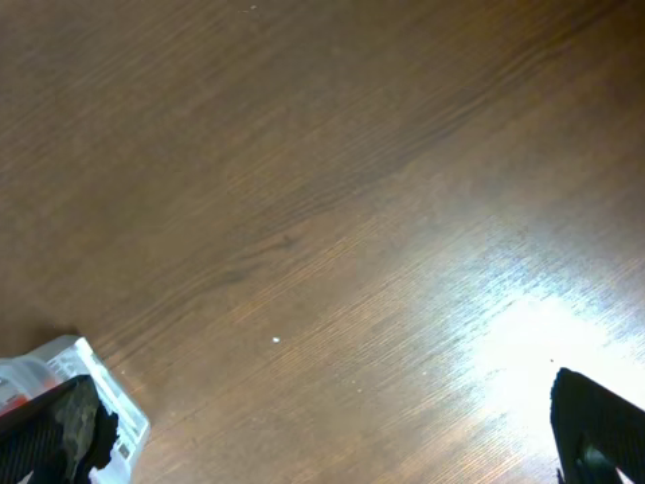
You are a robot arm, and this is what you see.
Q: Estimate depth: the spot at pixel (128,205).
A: Somewhere near 34.9 centimeters.
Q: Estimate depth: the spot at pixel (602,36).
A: Somewhere near 37.1 centimeters.
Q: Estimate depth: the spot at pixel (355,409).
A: Somewhere near 38.8 centimeters.
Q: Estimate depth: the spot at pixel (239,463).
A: Somewhere near 38.4 centimeters.
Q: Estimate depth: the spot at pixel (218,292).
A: Somewhere near 36.4 centimeters.
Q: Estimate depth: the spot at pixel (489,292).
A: Somewhere near 38.7 centimeters.
